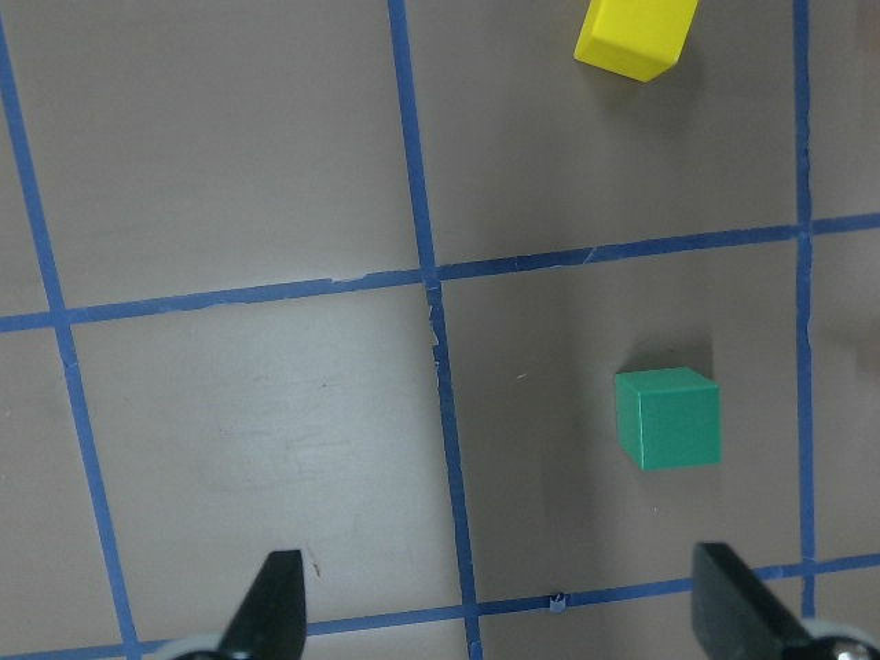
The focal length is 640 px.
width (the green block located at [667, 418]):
7 centimetres
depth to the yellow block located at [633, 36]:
34 centimetres
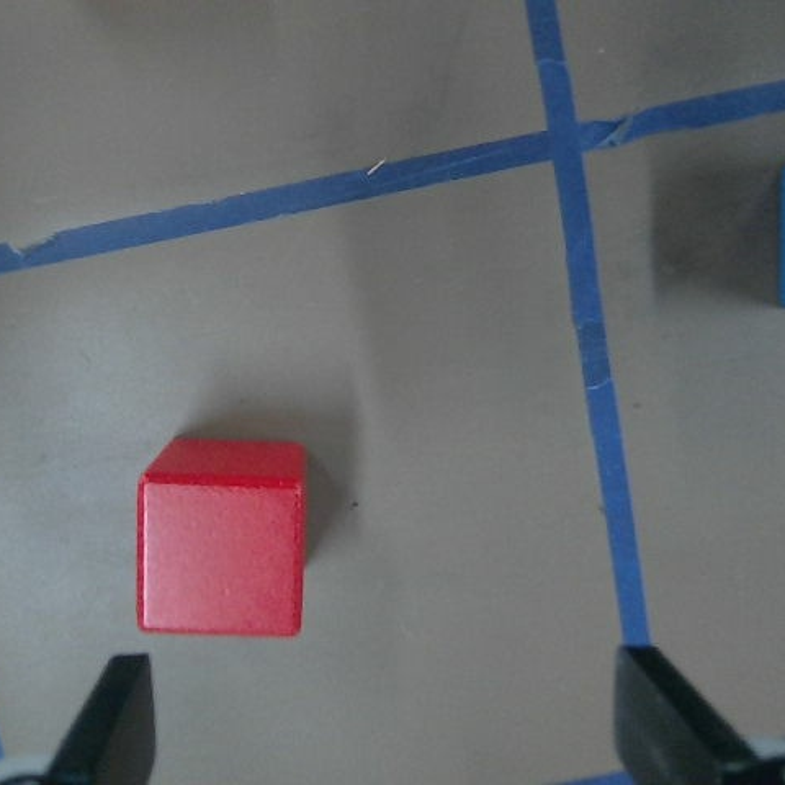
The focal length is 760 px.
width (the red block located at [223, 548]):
5 centimetres
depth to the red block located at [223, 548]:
23 centimetres
